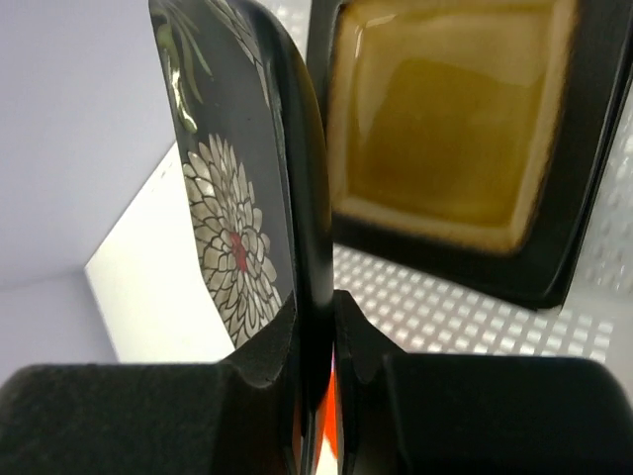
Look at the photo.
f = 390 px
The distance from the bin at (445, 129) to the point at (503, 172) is 4.8 centimetres.
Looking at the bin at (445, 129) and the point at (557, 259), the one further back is the bin at (445, 129).
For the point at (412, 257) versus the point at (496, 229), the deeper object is the point at (412, 257).
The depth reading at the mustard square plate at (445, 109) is 25.6 centimetres.
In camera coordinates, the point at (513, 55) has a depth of 22.2 centimetres.
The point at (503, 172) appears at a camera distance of 23.8 centimetres.
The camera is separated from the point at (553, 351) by 25.8 centimetres.
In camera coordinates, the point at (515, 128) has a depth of 22.8 centimetres.
